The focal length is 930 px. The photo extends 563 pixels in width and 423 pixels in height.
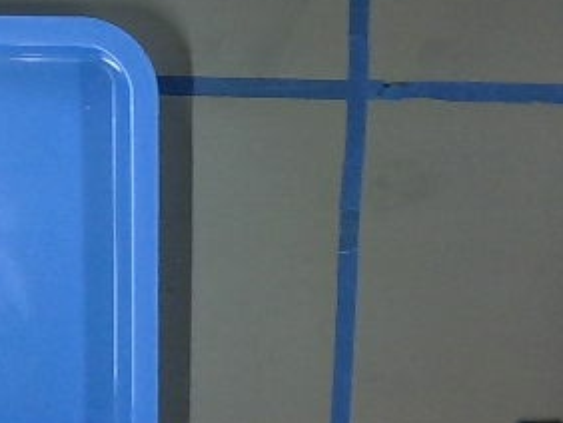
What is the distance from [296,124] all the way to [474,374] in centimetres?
16.2

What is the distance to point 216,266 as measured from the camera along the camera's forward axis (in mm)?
491

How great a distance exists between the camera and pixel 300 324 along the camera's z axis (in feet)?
1.645

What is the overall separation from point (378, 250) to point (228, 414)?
12.1cm

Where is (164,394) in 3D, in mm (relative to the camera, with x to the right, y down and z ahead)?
(-63, 98, 510)

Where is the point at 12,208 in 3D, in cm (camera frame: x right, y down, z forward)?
(-14.0, -0.1, 47.6)

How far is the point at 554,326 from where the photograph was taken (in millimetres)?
506

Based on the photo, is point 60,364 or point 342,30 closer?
point 342,30

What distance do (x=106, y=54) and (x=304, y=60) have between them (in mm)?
99

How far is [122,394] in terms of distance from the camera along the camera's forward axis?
49.7 centimetres

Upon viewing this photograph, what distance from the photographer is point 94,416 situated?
51.1 cm

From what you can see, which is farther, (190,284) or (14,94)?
(190,284)

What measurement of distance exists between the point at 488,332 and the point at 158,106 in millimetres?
206

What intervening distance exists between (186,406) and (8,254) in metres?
0.126

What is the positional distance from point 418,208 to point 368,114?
0.055 m

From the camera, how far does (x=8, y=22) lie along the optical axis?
1.371ft

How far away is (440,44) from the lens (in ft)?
1.514

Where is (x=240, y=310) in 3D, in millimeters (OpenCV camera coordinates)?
(-22, 52, 498)

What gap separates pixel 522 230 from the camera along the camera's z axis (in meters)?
0.491

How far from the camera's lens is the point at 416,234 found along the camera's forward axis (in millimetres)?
489

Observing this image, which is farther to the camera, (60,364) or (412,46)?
(60,364)
